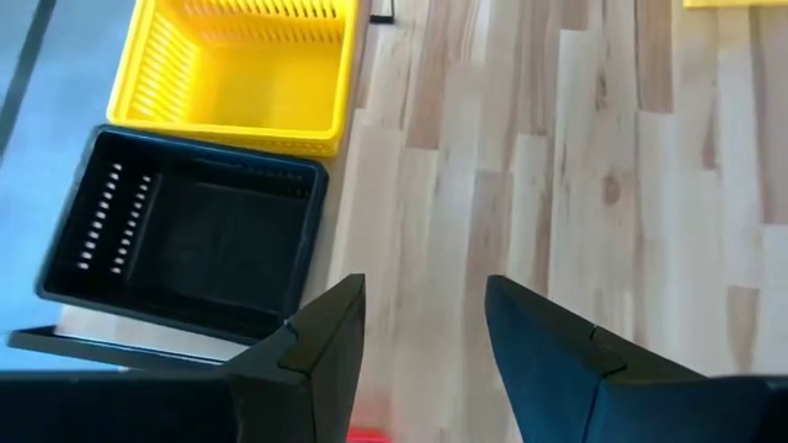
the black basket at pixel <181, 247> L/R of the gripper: left
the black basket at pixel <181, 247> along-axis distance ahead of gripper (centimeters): 17
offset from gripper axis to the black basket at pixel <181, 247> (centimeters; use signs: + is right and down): -17, 6
